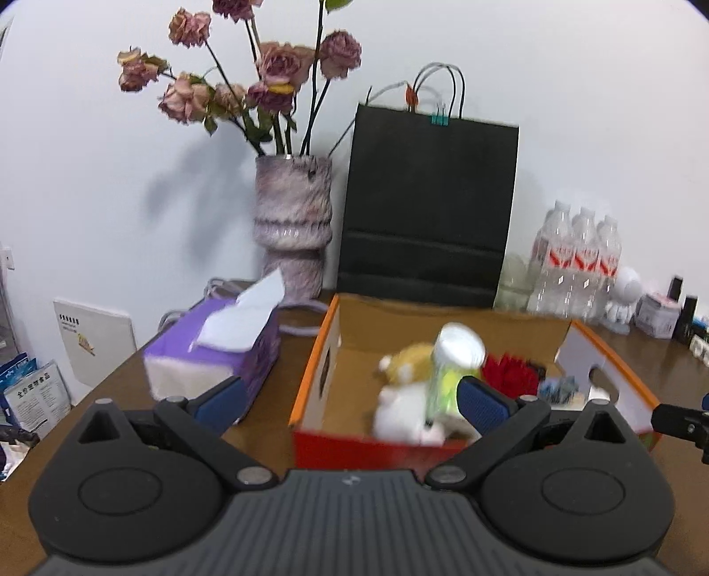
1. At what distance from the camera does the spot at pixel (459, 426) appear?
Roughly 22.5 centimeters.
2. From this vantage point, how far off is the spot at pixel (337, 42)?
The camera is 34.2 centimeters from the spot at pixel (337, 42).
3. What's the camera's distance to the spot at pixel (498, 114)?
That's 50.0 centimeters.
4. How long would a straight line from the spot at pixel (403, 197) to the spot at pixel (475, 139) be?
Around 14.5 centimeters, point to point.
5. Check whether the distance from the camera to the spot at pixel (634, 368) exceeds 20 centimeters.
yes
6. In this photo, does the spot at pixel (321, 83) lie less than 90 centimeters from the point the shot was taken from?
yes
